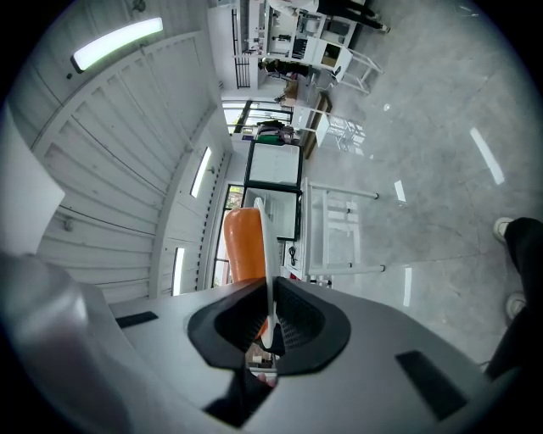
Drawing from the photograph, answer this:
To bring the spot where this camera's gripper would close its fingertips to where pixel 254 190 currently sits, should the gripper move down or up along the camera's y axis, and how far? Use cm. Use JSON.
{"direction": "up", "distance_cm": 25.1}

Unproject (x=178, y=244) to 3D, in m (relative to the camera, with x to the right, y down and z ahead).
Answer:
(-1.828, 0.552, 2.108)

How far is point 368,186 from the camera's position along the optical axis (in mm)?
1071

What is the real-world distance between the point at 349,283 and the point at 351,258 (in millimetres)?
263

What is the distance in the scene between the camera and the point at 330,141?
5.364 ft

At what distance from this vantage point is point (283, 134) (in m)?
3.693

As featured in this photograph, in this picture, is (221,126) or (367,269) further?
(221,126)

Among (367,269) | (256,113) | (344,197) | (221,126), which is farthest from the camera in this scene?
(256,113)

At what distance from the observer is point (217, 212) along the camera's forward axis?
338.9 centimetres

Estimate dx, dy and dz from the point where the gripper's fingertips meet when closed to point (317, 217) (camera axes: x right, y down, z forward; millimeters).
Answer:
(351, -42, 857)

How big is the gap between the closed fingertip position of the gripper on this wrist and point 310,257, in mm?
751

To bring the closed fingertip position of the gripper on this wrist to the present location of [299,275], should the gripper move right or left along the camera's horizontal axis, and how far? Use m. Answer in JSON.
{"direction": "right", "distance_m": 0.175}

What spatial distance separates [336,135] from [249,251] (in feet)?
7.165

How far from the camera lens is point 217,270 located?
3278 mm

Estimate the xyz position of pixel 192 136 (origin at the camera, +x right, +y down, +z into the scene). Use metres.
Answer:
(-1.632, -1.593, 2.075)

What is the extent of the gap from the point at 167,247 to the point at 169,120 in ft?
6.792

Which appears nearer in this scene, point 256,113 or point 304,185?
point 304,185

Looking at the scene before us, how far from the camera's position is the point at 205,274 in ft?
9.759

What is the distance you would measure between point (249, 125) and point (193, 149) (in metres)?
2.462

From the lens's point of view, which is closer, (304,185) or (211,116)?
(304,185)

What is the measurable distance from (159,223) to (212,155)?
2285 millimetres

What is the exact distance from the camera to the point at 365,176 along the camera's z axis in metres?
1.121

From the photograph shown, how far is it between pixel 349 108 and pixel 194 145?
2.644m

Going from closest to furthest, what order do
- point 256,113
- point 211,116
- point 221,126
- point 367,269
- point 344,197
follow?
1. point 367,269
2. point 344,197
3. point 211,116
4. point 221,126
5. point 256,113

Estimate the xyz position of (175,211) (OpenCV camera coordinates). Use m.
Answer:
(-1.763, -0.081, 1.968)

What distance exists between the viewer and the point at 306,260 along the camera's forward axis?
758 millimetres

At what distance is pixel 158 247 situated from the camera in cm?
146.1
